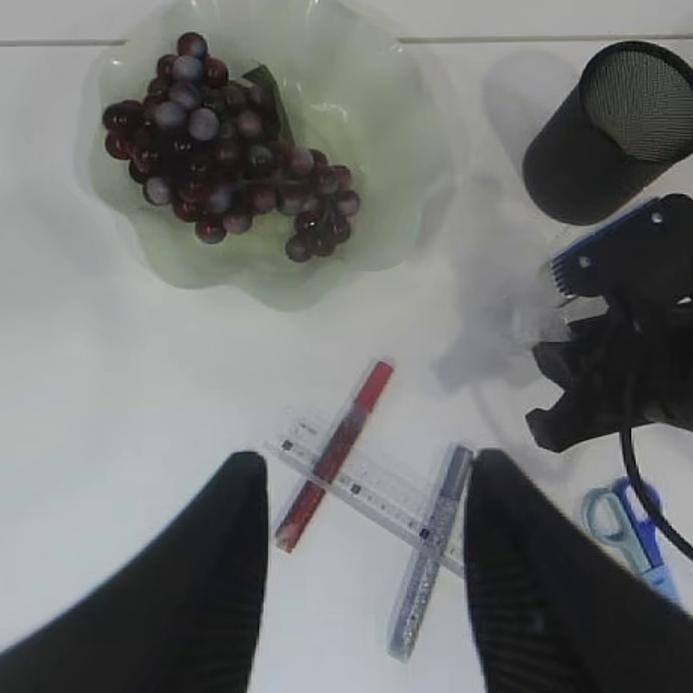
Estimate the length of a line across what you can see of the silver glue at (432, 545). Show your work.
Physical size ≈ 13.2 cm
Edge pixels: (394, 657), (466, 446)
Apparent size = √((466 − 394)² + (657 − 446)²) = 223 px
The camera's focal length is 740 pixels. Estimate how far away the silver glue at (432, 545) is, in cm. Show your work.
Depth = focal length × physical size ÷ apparent size = 740 × 13.2 ÷ 223 = 43.8 cm
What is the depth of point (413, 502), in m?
0.468
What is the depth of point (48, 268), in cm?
47.7
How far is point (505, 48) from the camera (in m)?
0.566
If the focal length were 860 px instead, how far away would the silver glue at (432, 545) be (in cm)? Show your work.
Depth = focal length × physical size ÷ apparent size = 860 × 13.2 ÷ 223 = 50.9 cm
